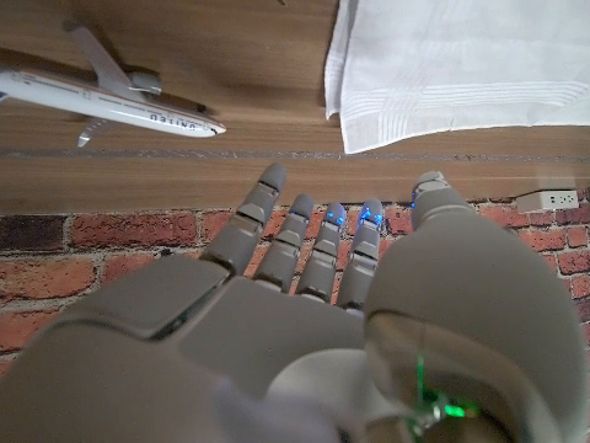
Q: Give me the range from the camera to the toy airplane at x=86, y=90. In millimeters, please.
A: Approximately 182 mm.
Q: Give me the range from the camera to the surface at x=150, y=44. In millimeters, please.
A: Approximately 168 mm.
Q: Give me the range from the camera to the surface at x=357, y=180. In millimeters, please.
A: Approximately 437 mm.
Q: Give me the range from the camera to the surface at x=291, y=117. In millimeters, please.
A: Approximately 243 mm.
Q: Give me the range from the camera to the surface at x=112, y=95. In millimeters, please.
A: Approximately 187 mm.
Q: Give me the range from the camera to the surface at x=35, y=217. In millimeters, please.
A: Approximately 514 mm.
